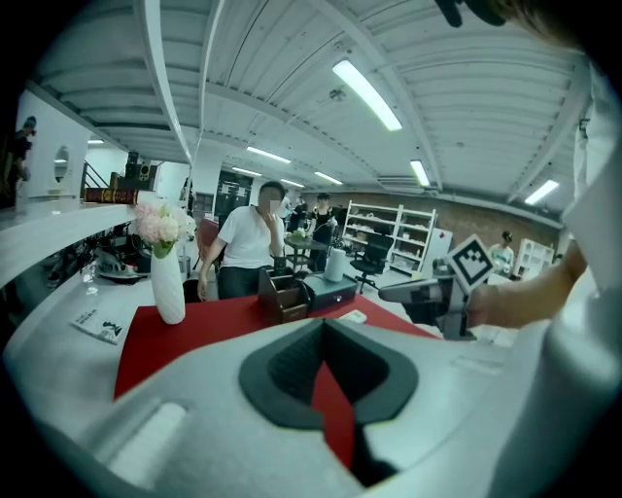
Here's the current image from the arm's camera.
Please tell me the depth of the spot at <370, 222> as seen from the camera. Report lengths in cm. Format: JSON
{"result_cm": 475.3}
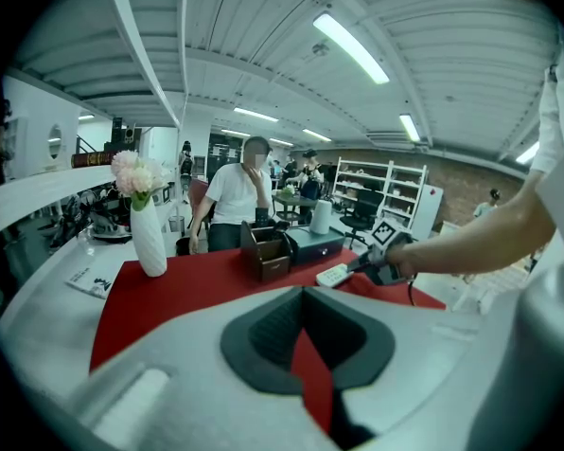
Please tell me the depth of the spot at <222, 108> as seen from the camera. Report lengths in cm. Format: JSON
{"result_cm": 313.9}
